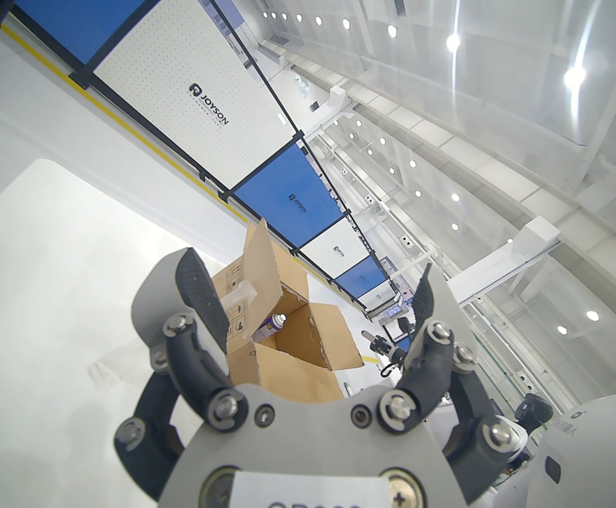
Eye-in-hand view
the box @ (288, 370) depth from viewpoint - 0.43 m.
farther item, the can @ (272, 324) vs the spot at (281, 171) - The spot at (281, 171).
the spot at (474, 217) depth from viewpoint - 8.04 m.
